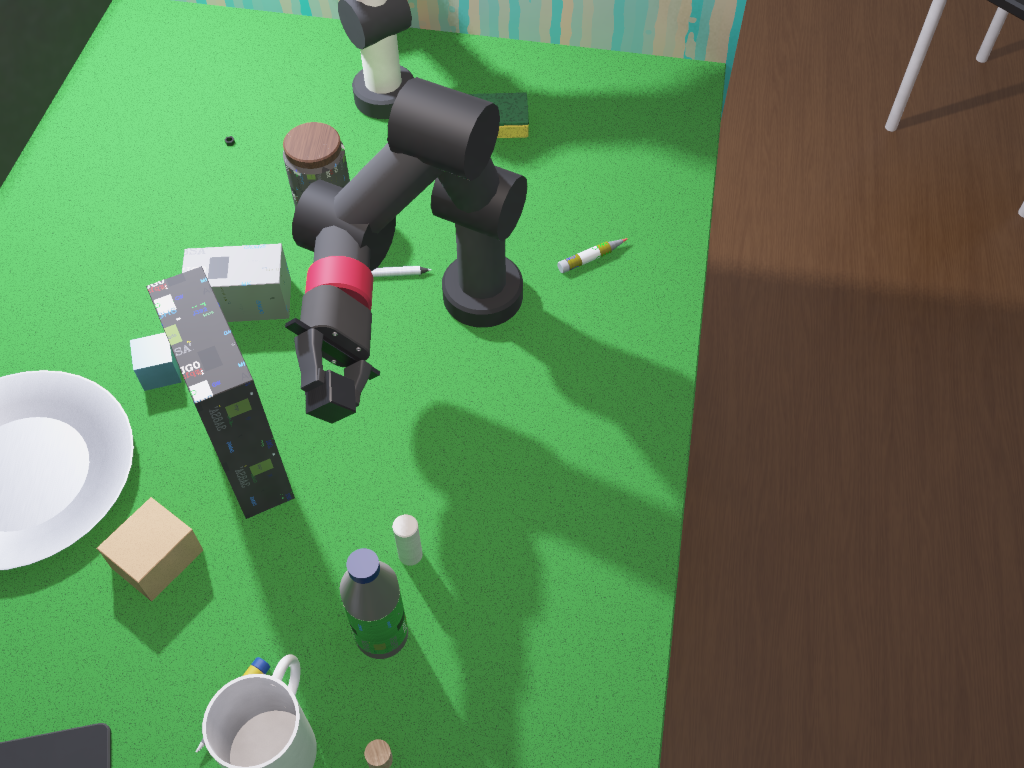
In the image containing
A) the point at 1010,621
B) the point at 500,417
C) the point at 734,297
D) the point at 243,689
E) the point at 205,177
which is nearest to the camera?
the point at 243,689

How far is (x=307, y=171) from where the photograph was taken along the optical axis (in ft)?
4.481

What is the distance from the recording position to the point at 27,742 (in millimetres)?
1081

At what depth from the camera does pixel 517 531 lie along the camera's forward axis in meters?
1.220

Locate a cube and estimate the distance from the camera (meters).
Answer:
(154, 362), 1.294 meters

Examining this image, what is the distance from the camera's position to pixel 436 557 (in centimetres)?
120.2

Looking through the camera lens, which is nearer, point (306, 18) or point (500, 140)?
point (500, 140)

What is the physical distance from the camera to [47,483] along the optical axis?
124.9 centimetres

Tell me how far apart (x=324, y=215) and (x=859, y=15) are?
7.288 feet

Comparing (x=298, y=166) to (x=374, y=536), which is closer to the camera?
(x=374, y=536)

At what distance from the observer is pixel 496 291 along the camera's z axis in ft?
4.458

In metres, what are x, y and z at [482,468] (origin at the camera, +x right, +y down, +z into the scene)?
(-0.034, 0.099, 1.265)

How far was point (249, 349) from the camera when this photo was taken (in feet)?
4.463

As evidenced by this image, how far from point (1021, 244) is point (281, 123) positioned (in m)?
1.721

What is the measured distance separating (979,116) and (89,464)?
230.2 cm

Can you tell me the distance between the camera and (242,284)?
4.349ft

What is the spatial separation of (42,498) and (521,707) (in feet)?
1.956

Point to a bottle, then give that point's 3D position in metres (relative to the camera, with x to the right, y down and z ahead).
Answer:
(373,605), at (-0.132, 0.211, 1.030)

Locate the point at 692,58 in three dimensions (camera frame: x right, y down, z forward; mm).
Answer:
(277, -500, 1665)
